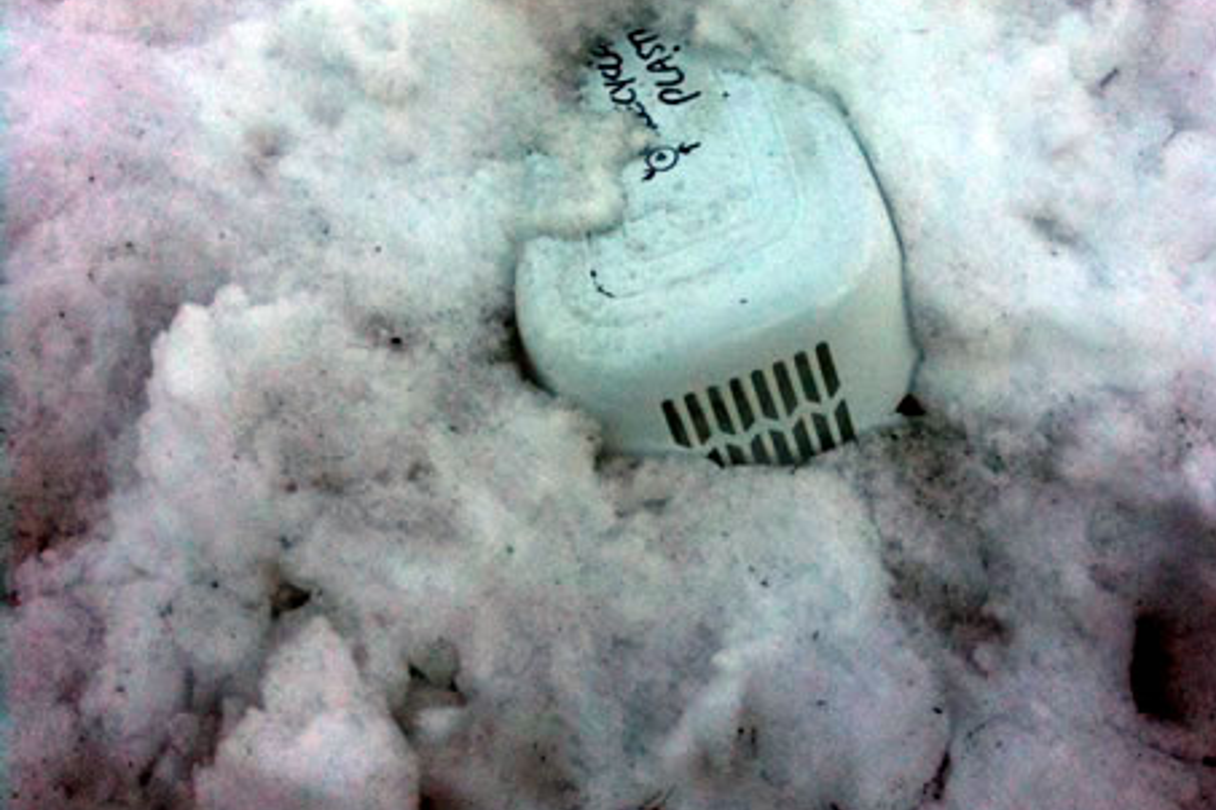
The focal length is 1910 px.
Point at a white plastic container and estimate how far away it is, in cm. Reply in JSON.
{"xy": [726, 272], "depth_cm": 128.8}
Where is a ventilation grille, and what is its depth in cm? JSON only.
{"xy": [766, 414], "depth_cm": 132.0}
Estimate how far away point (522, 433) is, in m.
1.320
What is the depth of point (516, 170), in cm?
142.5
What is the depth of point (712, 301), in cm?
128.2
